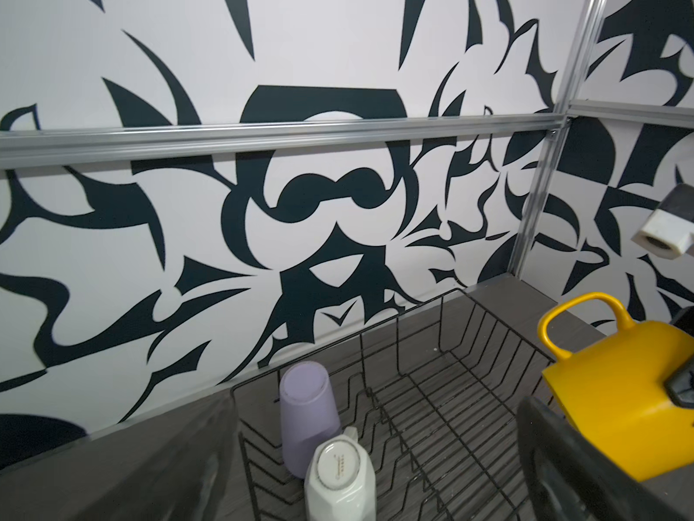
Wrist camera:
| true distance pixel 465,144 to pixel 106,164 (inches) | 24.2 |
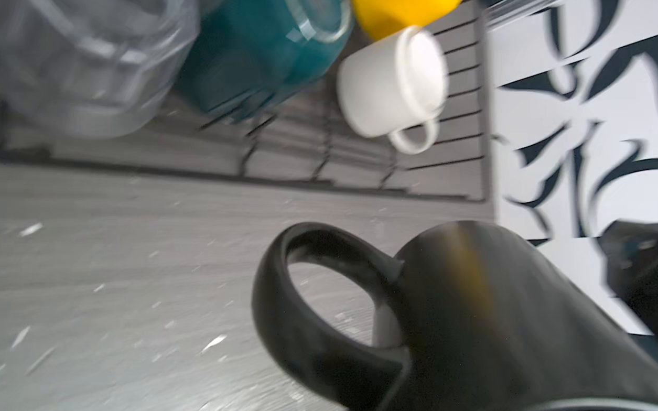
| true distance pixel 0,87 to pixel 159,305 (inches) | 5.6 |
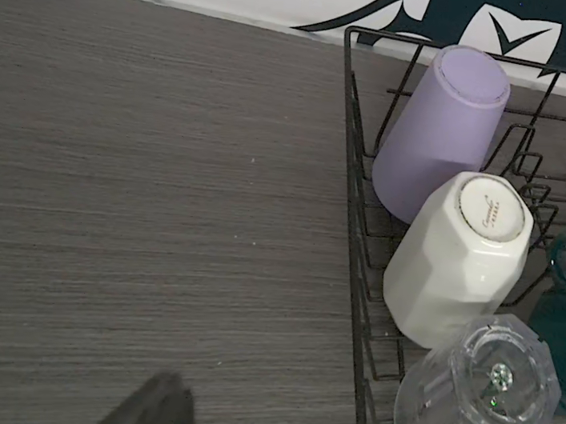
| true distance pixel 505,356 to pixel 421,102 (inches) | 6.6 |
